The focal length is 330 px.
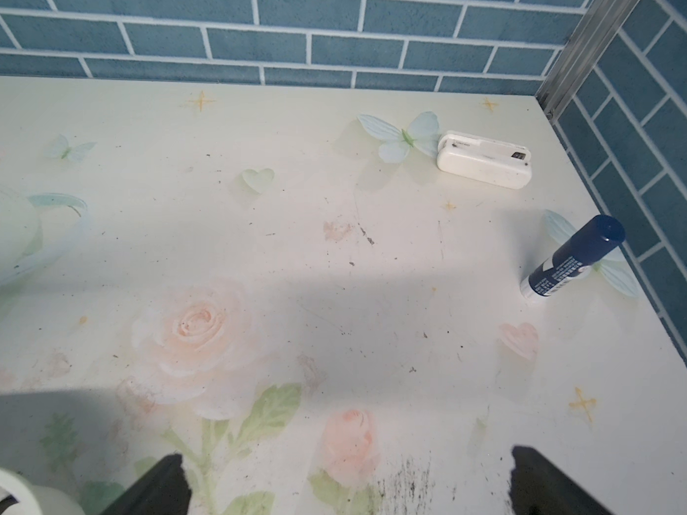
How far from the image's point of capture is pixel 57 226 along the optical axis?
308 mm

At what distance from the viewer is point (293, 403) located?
25.2cm

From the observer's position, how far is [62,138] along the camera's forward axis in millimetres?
361

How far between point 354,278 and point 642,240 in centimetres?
36.4

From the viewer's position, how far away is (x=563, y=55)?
0.489 m

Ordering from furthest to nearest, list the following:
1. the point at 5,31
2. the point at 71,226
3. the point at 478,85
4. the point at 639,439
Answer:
the point at 478,85 > the point at 5,31 > the point at 71,226 > the point at 639,439

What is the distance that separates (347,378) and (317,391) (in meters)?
0.026

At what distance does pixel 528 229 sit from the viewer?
37.0cm

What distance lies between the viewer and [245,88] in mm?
436

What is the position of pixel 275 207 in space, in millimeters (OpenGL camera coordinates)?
(-70, 47, -347)

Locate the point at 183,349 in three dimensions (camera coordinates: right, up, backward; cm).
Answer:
(-12.9, -7.0, -26.4)

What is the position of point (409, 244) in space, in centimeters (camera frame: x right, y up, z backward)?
(6.8, 1.2, -34.2)

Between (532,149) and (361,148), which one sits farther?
(532,149)

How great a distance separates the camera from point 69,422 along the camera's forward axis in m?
0.230

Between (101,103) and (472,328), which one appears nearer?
(472,328)

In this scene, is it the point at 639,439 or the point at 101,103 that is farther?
the point at 101,103

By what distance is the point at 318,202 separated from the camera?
1.169ft

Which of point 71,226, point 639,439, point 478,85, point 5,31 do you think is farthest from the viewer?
point 478,85

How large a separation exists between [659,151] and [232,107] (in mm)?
502

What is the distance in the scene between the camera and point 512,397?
274mm

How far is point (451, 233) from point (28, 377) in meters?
0.383

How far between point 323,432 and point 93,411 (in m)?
0.168

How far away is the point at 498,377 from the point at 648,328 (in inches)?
6.80
